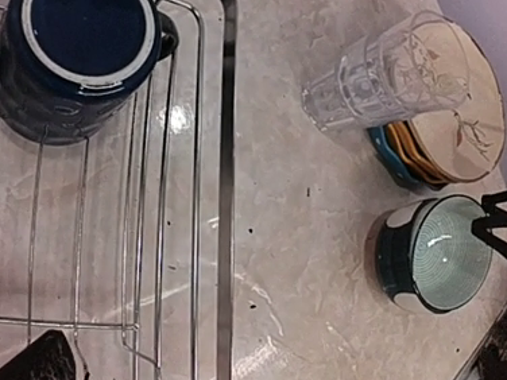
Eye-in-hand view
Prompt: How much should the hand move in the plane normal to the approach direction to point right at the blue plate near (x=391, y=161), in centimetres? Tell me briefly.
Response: Move the gripper 12.7 cm right and 16.3 cm down.

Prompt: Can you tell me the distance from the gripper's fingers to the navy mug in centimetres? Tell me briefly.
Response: 17.8 cm away.

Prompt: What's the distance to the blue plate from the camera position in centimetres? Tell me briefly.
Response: About 48.8 cm.

